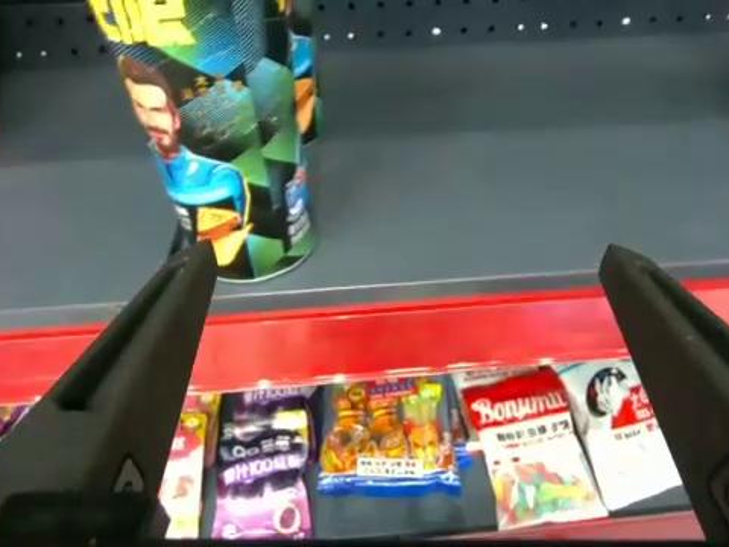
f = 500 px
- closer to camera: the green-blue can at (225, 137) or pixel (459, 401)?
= green-blue can at (225, 137)
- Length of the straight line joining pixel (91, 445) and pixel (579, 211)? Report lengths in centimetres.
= 27.7
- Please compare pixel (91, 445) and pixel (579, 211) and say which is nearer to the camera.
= pixel (91, 445)
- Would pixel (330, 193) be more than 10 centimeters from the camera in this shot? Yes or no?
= Yes.
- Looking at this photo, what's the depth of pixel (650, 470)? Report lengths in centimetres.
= 57.6
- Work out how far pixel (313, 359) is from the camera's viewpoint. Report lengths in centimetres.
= 25.0
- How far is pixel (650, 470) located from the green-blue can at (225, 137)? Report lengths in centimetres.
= 61.8
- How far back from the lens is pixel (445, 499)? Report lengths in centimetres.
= 57.8
